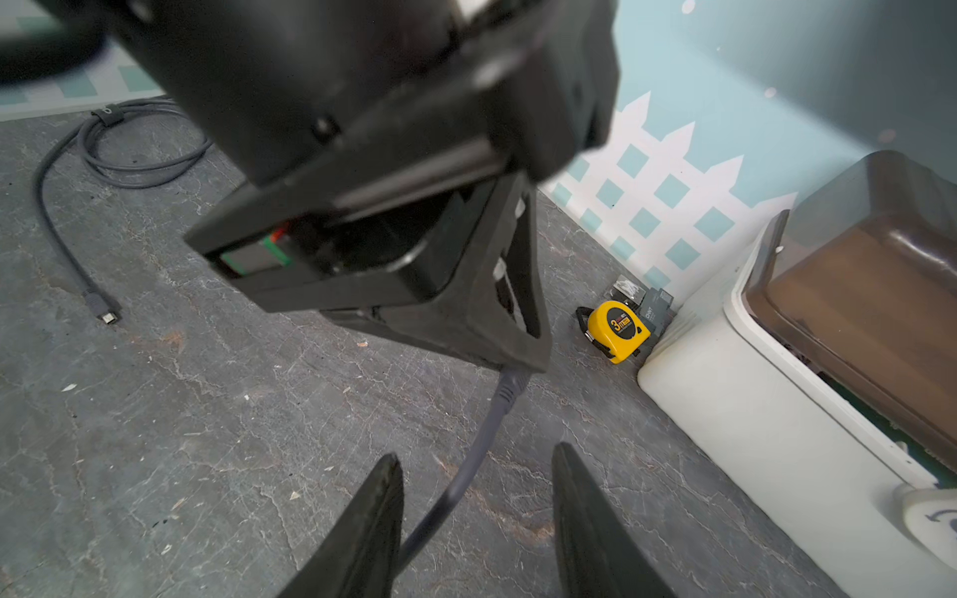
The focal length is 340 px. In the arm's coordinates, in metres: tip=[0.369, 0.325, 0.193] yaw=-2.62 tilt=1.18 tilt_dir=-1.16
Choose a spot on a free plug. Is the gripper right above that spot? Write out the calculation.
Free plug: at (103, 310)
Where the gripper would land: (403, 545)
Offset right in the picture ≈ -0.243 m
Offset up in the picture ≈ 0.126 m
Picture right, in the arm's axes = (cos(yaw), sin(yaw)) = (cos(-2.62), sin(-2.62)) = (-0.867, -0.498)
Picture up, in the arm's axes = (-sin(yaw), cos(yaw)) = (0.498, -0.867)
Move = offset right × picture right + offset up × picture up = -0.243 × (-0.867, -0.498) + 0.126 × (0.498, -0.867) = (0.273, 0.012) m
New position = tip + move = (0.369, 0.325) + (0.273, 0.012) = (0.642, 0.337) m
Distance to move = √(0.273² + 0.012²) = 0.273 m
Lined up (within 0.02 m)? 0.273 ≥ 0.02, so no
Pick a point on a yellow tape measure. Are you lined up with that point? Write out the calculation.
Yellow tape measure: at (617, 331)
Where the gripper would land: (403, 545)
Offset right in the picture ≈ 0.192 m
Offset up in the picture ≈ 0.171 m
Picture right, in the arm's axes = (cos(yaw), sin(yaw)) = (cos(-2.62), sin(-2.62)) = (-0.867, -0.498)
Picture up, in the arm's axes = (-sin(yaw), cos(yaw)) = (0.498, -0.867)
Move = offset right × picture right + offset up × picture up = 0.192 × (-0.867, -0.498) + 0.171 × (0.498, -0.867) = (-0.081, -0.244) m
New position = tip + move = (0.369, 0.325) + (-0.081, -0.244) = (0.288, 0.081) m
Distance to move = √((-0.081)² + (-0.244)²) = 0.257 m
Lined up (within 0.02 m)? 0.257 ≥ 0.02, so no
